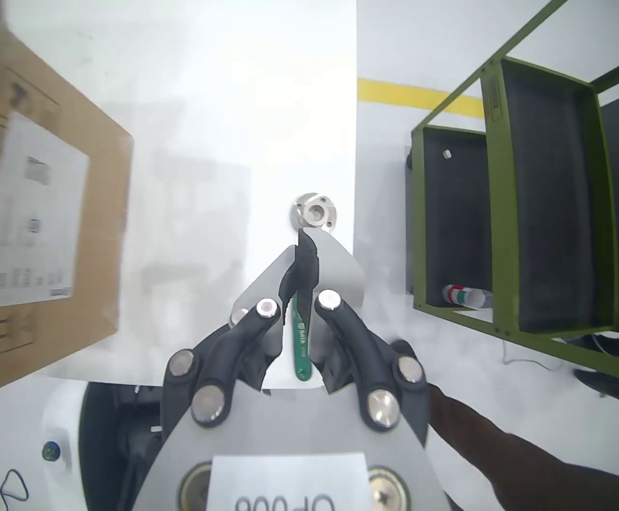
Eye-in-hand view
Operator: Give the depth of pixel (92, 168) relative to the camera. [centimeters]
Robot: 20.9 centimeters.
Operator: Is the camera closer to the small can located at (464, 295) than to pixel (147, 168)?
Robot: No.
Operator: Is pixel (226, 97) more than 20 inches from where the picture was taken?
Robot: No.
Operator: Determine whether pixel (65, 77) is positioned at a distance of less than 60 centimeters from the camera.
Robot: Yes.
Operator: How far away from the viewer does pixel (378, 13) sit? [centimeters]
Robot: 98.9 centimeters.
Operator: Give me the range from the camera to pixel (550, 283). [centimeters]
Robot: 52.3 centimeters.
